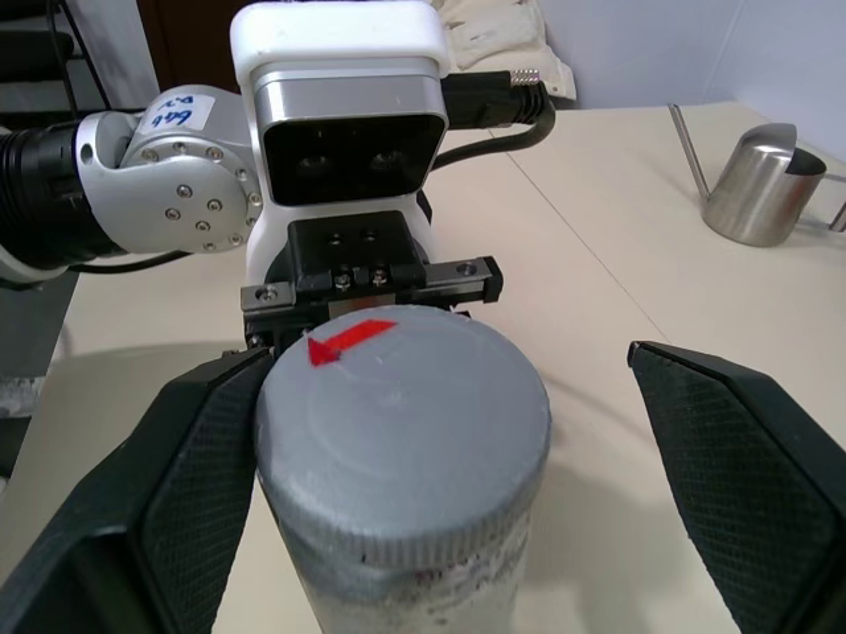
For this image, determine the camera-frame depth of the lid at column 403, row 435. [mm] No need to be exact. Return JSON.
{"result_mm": 79}
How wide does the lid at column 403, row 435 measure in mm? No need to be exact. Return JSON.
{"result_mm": 46}
